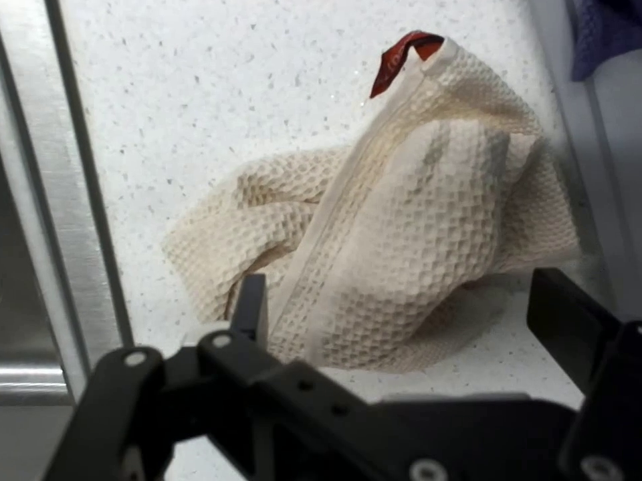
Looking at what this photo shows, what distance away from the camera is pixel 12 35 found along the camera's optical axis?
0.727 feet

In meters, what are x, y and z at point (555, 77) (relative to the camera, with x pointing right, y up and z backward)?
(0.100, 0.069, -0.210)

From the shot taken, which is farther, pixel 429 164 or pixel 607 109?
pixel 607 109

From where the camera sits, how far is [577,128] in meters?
0.218

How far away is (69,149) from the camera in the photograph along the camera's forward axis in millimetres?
241

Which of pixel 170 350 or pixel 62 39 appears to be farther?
pixel 170 350

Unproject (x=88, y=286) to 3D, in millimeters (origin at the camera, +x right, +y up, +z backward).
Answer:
(-131, -26, -272)

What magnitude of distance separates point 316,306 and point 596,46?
6.05 inches

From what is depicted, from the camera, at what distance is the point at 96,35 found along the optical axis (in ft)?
0.729

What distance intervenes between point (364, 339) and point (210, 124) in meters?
0.128

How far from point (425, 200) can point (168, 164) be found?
0.450 feet

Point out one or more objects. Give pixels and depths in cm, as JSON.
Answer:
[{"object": "crumpled beige cloth", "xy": [408, 234], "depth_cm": 17.9}]

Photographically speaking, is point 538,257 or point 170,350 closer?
point 538,257

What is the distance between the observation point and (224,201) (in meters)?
0.228

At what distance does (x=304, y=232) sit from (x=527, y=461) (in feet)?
0.486

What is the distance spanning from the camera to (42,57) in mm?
225

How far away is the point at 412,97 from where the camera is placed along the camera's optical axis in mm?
201

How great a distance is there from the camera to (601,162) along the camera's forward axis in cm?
22.5
